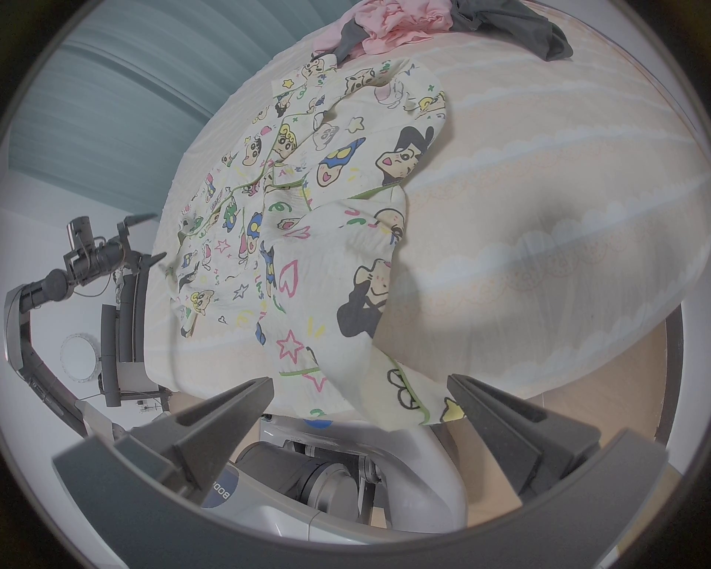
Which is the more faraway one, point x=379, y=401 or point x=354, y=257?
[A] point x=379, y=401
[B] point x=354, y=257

[B]

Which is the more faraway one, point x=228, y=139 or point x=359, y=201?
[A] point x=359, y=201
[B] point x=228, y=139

[B]

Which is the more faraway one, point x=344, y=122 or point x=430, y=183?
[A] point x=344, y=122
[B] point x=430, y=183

[A]

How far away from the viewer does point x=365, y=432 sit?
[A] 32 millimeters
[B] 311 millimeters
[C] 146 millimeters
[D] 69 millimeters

[B]

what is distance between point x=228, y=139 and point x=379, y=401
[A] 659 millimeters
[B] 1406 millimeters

[A]

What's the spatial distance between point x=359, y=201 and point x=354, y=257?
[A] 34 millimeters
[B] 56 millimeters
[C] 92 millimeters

[B]

